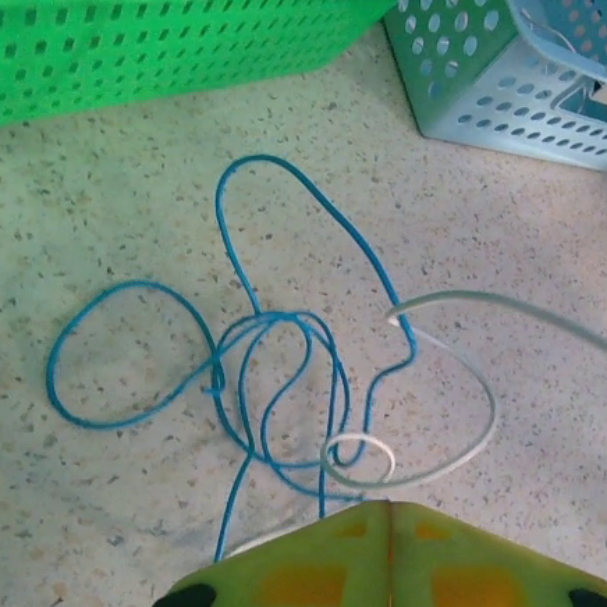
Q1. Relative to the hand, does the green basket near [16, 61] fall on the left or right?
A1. left

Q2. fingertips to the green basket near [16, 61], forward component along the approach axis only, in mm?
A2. 91 mm

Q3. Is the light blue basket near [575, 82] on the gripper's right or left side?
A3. right

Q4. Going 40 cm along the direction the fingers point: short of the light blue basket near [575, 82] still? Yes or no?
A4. no

